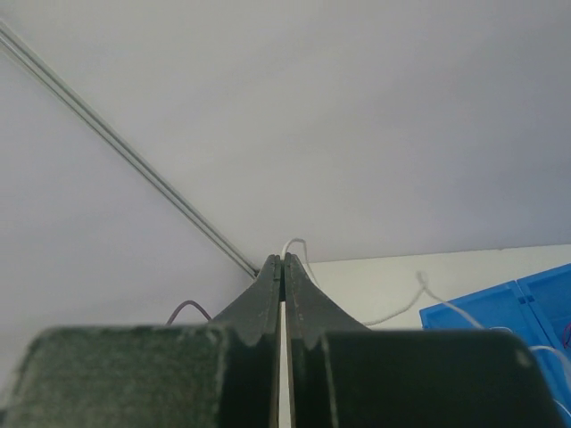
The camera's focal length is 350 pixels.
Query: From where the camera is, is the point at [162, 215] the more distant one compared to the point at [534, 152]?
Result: Yes.
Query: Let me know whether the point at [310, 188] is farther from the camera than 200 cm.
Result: No.
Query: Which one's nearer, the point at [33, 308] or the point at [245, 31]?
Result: The point at [245, 31].
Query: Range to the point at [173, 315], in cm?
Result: ~97.8 cm.
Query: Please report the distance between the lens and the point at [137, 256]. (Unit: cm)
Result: ~92.6 cm.
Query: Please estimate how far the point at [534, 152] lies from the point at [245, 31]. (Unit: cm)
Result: ~48.8 cm.
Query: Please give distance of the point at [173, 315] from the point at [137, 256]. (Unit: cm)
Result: ~19.6 cm.
